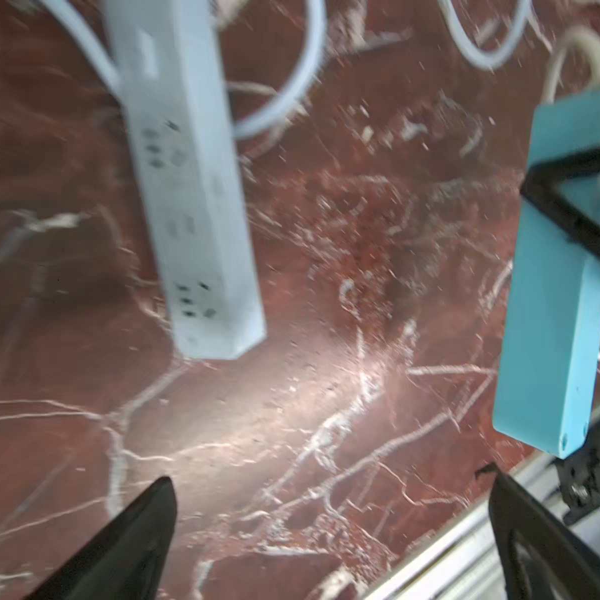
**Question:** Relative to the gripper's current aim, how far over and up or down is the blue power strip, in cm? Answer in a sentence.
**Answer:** Translate 10.4 cm to the right and 2.6 cm up.

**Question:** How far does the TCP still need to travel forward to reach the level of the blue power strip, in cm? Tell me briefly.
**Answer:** Close to 7.7 cm.

